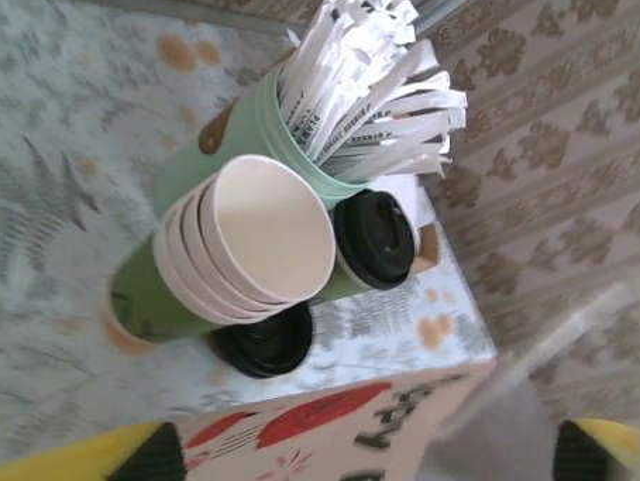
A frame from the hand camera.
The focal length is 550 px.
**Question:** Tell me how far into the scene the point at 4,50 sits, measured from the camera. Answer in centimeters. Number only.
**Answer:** 41.3

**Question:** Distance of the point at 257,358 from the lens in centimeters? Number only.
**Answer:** 43.1

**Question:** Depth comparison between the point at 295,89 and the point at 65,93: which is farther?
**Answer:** point at 65,93

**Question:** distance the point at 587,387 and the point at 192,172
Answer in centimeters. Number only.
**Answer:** 62.5

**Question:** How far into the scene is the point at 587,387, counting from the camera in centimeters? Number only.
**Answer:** 74.0

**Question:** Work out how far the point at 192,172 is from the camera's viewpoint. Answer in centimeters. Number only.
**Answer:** 41.5

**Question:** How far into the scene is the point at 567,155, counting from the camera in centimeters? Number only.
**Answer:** 70.4

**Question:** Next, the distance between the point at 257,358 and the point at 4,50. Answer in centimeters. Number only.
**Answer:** 29.1

